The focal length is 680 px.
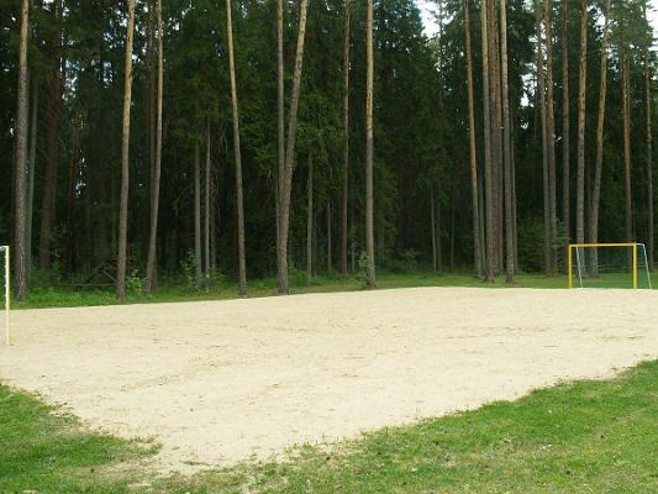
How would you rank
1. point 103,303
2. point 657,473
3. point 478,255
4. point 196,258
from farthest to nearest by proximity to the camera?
point 478,255, point 196,258, point 103,303, point 657,473

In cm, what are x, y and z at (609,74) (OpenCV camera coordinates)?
(1592, -979, 3903)

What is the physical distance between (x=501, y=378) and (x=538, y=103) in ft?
126

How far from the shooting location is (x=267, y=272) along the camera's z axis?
113 ft

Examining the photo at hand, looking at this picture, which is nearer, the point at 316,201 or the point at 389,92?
the point at 316,201

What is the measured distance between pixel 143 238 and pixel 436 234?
18.2 meters

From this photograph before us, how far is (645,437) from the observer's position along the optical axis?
16.8 ft

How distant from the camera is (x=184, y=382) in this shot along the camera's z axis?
25.1 feet

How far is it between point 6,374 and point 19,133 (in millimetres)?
13340

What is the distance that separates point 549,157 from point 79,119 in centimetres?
2188

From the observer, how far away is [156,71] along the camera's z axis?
89.0ft

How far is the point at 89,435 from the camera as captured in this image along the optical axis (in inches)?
214

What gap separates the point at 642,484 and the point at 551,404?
2.10 m

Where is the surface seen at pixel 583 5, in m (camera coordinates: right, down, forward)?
(10.48, -9.95, 28.28)

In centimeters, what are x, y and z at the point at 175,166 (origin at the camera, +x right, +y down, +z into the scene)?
(-719, -380, 3174)

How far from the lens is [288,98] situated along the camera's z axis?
2808cm

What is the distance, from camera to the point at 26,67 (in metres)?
19.9

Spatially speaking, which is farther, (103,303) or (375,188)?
(375,188)

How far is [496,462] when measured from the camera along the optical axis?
4596mm

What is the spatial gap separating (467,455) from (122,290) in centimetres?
1829

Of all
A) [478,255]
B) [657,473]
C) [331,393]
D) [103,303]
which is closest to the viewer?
[657,473]

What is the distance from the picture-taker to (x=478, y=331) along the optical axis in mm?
11613
